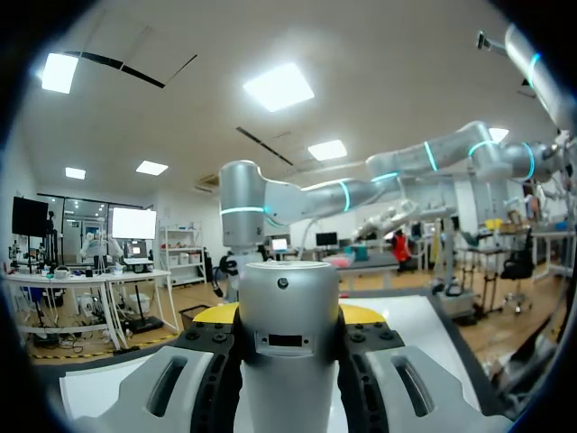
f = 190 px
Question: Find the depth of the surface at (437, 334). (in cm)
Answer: 29.0 cm

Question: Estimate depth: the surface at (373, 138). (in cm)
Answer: 287.9 cm

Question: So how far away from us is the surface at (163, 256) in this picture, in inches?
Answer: 154.0 in

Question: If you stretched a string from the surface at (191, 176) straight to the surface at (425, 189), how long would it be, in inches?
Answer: 225.7 in

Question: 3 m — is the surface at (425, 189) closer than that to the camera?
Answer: No

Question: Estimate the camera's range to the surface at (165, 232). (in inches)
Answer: 152.0 in

